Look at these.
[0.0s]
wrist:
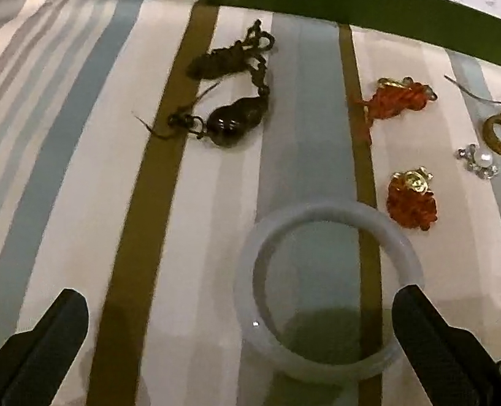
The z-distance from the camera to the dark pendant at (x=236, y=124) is six inches.
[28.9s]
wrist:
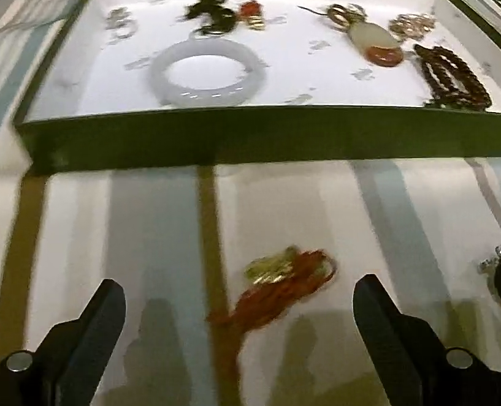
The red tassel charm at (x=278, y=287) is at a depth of five inches.
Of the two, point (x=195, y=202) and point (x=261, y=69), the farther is point (x=261, y=69).
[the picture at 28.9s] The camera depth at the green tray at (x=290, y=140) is seven inches.
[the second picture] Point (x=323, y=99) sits eight inches from the camera.
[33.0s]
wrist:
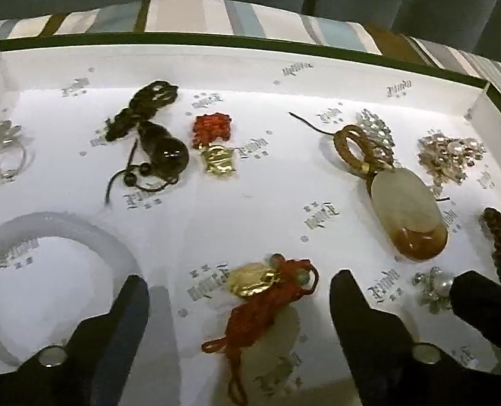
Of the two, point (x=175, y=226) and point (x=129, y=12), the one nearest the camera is point (x=175, y=226).
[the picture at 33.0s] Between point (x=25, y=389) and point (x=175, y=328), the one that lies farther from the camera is point (x=175, y=328).
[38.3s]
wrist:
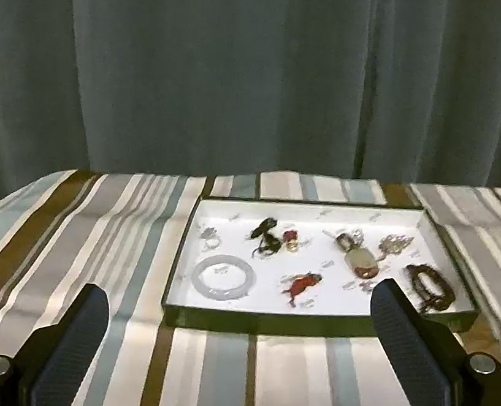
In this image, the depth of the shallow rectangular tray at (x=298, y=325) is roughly fourteen inches.
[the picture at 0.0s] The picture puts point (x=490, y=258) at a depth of six inches.
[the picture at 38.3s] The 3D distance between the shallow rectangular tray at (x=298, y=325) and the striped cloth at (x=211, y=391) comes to four inches.
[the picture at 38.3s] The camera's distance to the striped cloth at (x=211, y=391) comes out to twelve inches.
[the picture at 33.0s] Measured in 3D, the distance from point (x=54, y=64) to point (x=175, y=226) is five inches.
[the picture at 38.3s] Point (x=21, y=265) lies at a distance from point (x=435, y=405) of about nineteen inches.
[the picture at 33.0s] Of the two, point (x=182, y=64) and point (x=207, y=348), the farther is point (x=182, y=64).
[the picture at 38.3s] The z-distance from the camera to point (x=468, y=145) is thirty-five inches.
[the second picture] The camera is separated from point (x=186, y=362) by five inches.
